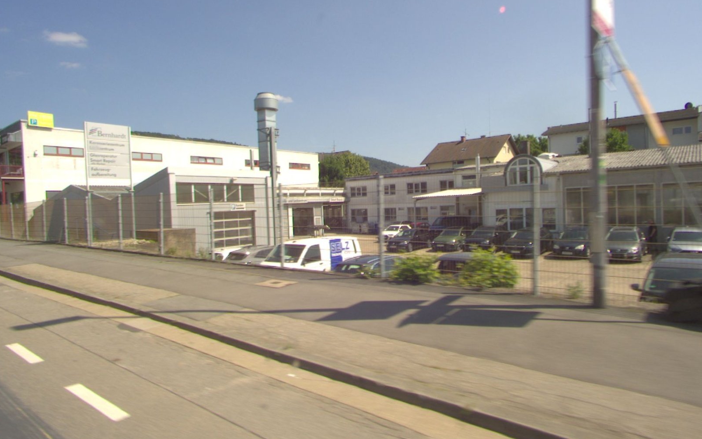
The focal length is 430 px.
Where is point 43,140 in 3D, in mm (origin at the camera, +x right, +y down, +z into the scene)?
(-28080, -6979, 39752)

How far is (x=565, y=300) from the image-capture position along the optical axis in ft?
42.8

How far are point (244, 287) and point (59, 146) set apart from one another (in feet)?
140

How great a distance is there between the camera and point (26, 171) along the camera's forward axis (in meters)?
38.9

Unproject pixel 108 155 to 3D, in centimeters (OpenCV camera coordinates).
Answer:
(-945, -240, 1692)

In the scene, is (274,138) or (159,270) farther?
(274,138)

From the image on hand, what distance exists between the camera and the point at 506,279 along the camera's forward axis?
6997 mm

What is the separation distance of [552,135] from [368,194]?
31.1m

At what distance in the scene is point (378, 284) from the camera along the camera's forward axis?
681 centimetres

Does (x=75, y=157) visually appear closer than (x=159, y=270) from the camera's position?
No

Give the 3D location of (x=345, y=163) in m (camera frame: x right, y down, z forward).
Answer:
(-0.93, -9.95, 79.49)

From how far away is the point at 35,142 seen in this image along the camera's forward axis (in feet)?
129

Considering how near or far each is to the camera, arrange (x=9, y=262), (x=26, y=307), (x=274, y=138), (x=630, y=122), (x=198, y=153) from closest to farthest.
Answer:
1. (x=26, y=307)
2. (x=9, y=262)
3. (x=274, y=138)
4. (x=198, y=153)
5. (x=630, y=122)

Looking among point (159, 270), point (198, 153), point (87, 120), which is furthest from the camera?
point (198, 153)

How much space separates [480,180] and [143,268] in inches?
1273

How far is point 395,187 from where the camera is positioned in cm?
4750

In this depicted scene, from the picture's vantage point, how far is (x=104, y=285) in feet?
26.8

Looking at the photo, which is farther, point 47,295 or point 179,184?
point 179,184

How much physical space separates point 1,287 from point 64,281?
1.34 metres

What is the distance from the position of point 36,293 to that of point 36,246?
8.67 m

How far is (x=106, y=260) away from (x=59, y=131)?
37.4 m

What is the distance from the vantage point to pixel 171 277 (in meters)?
8.48

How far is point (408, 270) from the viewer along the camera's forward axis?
692cm
